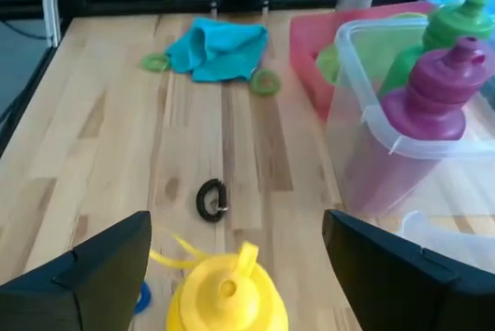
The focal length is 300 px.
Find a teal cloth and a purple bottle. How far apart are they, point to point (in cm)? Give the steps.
Teal cloth: pixel (217, 52), depth ≈ 52.6 cm
Purple bottle: pixel (423, 106), depth ≈ 24.0 cm
Difference in the image plane ≈ 22.2 cm
Depth difference = 52.6 - 24.0 = 28.6 cm
Distance = √(difference in the image plane² + depth difference²) = √(22.2² + 28.6²) = 36.2 cm
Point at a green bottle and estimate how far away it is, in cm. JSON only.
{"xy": [456, 20], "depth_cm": 26.1}
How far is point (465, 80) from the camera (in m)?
0.218
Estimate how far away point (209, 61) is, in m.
0.522
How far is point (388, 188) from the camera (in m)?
0.298
